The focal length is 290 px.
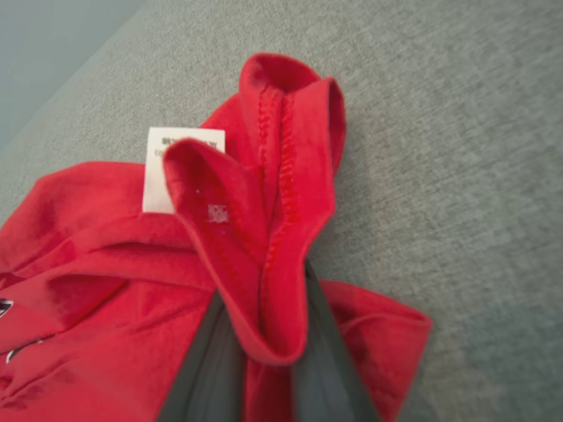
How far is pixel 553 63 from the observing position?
0.260 feet

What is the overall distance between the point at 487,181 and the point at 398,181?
0.021m

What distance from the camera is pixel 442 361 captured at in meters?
0.073

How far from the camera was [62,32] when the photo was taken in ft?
1.556

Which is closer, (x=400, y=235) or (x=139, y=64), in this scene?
(x=400, y=235)

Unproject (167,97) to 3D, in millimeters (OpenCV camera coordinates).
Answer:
(-63, -63, 158)

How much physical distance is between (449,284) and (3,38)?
720mm

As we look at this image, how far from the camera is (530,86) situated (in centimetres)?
8.0

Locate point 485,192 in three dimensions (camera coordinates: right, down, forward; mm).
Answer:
(52, -5, 78)

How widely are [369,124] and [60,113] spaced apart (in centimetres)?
27.8

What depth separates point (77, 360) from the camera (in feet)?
0.357

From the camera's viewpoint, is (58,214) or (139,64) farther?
(139,64)

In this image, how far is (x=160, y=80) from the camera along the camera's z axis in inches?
6.60

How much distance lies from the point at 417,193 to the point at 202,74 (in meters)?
0.122

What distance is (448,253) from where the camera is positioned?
0.256 feet

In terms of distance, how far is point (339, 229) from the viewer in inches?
3.67

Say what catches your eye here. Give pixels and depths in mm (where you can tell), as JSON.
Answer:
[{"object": "red garment", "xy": [115, 294], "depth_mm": 115}, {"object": "white label", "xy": [157, 186]}]

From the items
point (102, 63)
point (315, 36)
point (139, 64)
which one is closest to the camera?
point (315, 36)
